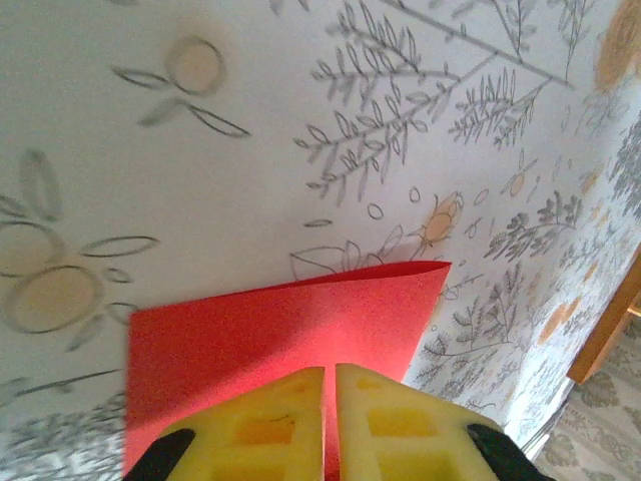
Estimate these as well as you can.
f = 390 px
* **camera proximity the spot at pixel (625,347) vs the spot at pixel (581,124):** The spot at pixel (581,124).
* **shallower of the spot at pixel (532,234) and the spot at pixel (222,72):** The spot at pixel (222,72).
* **greater camera distance (the spot at pixel (481,202), the spot at pixel (432,354)):** The spot at pixel (432,354).
* **the spot at pixel (222,72) to the spot at pixel (432,354) straight line:** 147 mm.
* **the spot at pixel (323,70) depth from viewpoint:** 74 mm.
* **the spot at pixel (323,70)–the spot at pixel (532,234) distance:** 155 mm.
